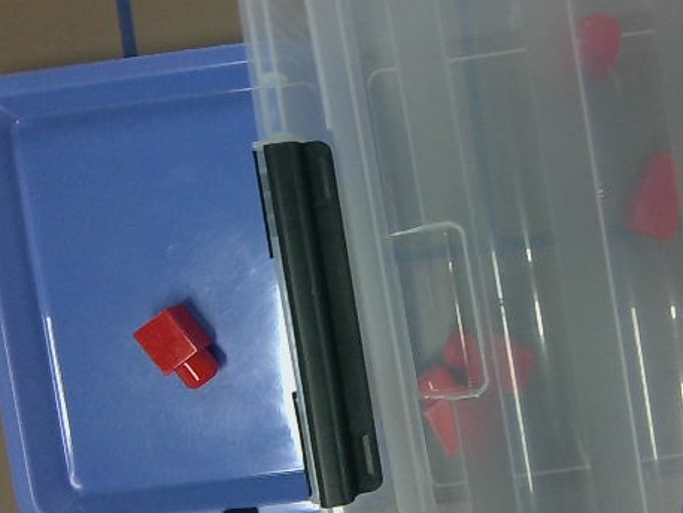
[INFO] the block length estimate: 59 millimeters
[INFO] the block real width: 40 millimeters
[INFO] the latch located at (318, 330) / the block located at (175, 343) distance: 195 millimeters
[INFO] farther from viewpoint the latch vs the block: the block
